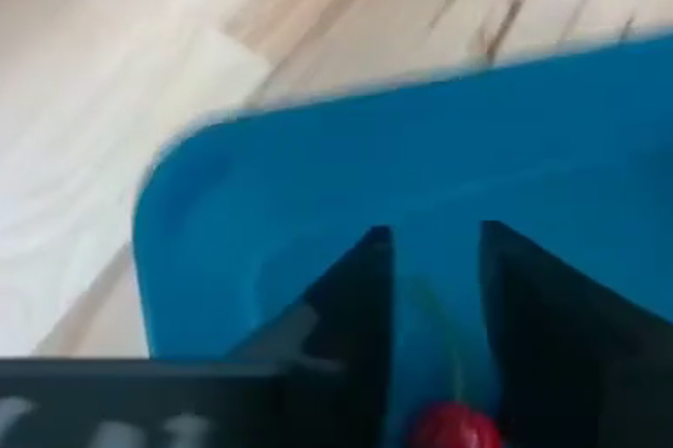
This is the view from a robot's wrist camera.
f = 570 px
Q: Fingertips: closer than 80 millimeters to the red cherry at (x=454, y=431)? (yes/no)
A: Yes.
